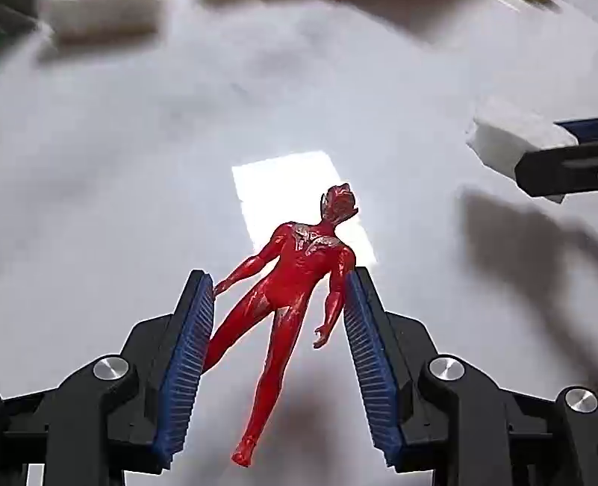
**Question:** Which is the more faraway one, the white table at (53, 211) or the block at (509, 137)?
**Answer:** The white table.

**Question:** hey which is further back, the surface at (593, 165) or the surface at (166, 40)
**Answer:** The surface at (166, 40).

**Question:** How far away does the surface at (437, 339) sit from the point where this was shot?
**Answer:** 16.5 cm.

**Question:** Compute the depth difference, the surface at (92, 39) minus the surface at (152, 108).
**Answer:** 4.8 cm.

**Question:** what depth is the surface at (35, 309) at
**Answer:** 16.1 cm.

